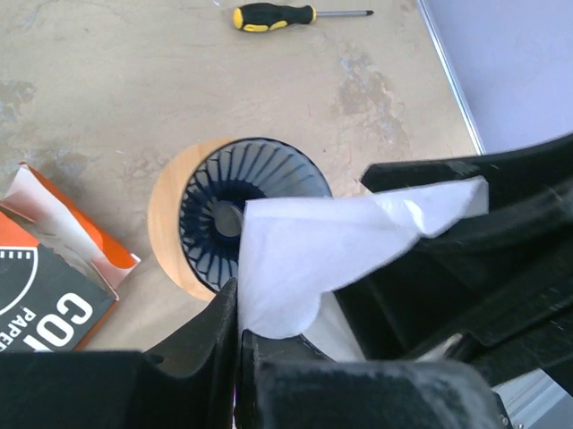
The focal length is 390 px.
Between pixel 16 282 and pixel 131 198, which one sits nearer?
pixel 16 282

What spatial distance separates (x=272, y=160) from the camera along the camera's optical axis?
0.781 ft

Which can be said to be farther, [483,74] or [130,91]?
[483,74]

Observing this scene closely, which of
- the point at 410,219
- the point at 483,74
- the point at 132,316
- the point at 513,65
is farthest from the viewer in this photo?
the point at 483,74

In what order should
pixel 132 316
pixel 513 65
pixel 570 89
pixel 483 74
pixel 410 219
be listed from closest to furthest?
pixel 410 219, pixel 132 316, pixel 570 89, pixel 513 65, pixel 483 74

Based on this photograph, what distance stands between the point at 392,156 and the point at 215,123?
23.3cm

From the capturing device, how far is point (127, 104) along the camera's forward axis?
38.5 cm

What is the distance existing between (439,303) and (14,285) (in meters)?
0.311

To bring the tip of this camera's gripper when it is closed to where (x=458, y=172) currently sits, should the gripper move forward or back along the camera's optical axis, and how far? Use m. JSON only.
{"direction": "forward", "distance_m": 0.039}

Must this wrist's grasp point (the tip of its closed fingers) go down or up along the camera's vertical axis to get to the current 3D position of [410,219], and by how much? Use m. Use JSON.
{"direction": "up", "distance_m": 0.024}

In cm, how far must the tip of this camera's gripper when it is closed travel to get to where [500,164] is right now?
12.4

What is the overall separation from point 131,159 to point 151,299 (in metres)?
0.143

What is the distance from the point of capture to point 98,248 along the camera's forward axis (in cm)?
32.0

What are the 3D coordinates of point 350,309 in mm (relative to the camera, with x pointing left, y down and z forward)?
(-26, 39, 158)

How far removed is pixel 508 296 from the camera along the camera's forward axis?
0.107m

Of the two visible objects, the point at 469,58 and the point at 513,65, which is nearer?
the point at 513,65

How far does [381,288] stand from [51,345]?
28.3 centimetres

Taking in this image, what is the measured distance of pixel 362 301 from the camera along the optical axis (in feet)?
0.509

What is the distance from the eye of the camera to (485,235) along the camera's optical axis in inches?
4.47

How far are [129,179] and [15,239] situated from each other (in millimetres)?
118

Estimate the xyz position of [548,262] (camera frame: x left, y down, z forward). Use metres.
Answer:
(-0.066, 0.012, 0.100)

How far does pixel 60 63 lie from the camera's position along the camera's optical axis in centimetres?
36.5

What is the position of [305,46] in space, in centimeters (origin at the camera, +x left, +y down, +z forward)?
(-2.3, -20.5, 47.3)

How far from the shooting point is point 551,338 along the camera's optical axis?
109mm

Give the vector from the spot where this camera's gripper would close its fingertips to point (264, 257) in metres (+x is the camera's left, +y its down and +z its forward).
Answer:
(-0.007, -0.009, -0.004)

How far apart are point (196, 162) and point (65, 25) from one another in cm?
24.3

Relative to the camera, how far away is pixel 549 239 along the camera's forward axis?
4.17 inches
